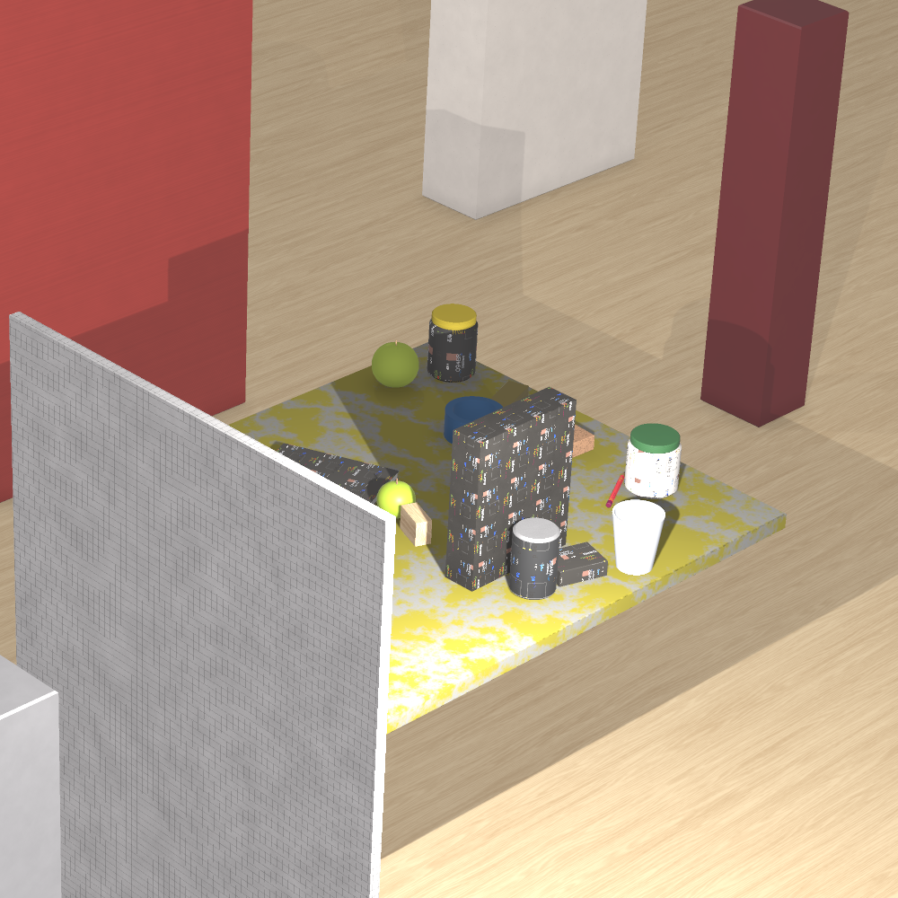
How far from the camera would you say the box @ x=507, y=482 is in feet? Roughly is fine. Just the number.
16
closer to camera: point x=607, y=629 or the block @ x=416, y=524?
block @ x=416, y=524
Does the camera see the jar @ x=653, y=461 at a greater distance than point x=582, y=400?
no
